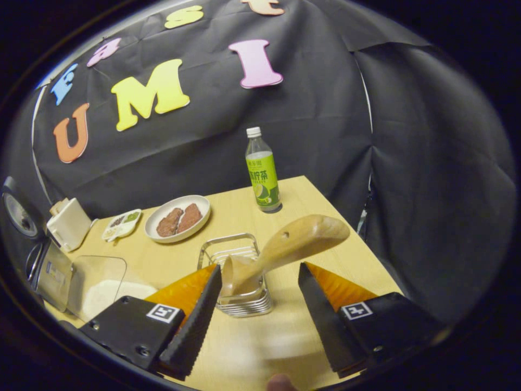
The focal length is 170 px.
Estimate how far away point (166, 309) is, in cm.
6.5
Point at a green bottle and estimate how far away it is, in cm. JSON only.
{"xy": [259, 152], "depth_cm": 35.0}
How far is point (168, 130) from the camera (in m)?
0.579
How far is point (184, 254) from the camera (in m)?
0.333
